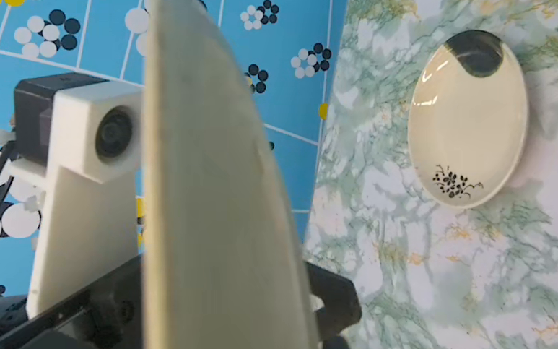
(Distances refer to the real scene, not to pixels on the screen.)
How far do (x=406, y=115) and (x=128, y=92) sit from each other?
1.270 feet

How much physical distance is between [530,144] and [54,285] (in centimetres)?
33.5

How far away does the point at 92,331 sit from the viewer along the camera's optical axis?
0.191 m

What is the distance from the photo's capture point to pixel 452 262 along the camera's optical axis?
1.435ft

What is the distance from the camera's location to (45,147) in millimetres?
177

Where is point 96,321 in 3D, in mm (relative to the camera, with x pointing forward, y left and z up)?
(192, 68, -49)

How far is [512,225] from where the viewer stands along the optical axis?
15.04 inches

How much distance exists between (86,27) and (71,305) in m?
0.535

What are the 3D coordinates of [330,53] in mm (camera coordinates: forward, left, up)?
(734, -82, 180)

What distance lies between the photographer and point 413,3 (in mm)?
518

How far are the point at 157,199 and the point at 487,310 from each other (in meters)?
0.390

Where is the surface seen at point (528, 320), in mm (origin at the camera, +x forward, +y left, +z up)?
(366, -177, -93)

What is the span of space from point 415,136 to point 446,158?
0.157 feet

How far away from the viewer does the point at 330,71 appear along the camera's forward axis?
0.739 meters

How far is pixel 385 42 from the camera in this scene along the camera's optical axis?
0.559 m

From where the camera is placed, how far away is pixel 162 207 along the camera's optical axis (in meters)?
0.064

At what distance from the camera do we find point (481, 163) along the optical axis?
0.404 m
